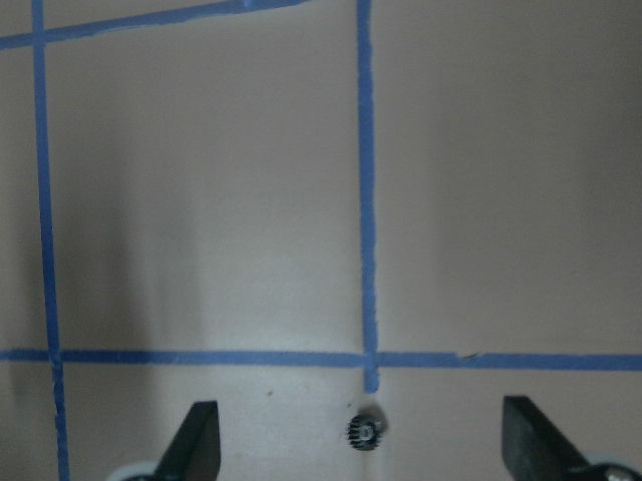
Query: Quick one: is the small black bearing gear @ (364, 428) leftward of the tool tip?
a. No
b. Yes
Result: a. No
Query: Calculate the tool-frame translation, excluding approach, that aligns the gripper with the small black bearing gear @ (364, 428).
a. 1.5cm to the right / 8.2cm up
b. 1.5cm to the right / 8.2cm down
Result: b. 1.5cm to the right / 8.2cm down
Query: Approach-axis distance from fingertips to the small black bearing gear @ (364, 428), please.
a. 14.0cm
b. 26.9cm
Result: a. 14.0cm
